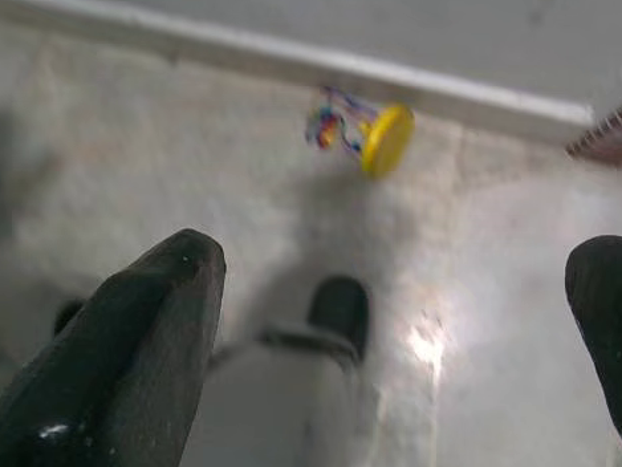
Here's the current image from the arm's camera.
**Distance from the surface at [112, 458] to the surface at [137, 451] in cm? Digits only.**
0.6

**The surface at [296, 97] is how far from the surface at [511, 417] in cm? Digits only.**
44.8

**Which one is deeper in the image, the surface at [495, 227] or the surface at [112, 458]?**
surface at [495, 227]

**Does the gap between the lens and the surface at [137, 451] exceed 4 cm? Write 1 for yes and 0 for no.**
1

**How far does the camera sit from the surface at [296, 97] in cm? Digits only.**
65.2

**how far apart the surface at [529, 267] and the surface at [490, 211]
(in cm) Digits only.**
7.8

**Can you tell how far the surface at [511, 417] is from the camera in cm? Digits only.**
58.7

